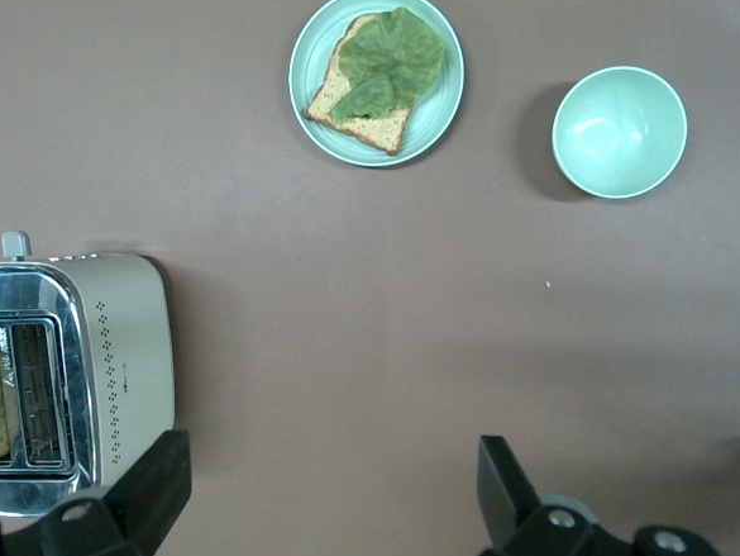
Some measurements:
the silver toaster distance from fingertips	39.0cm
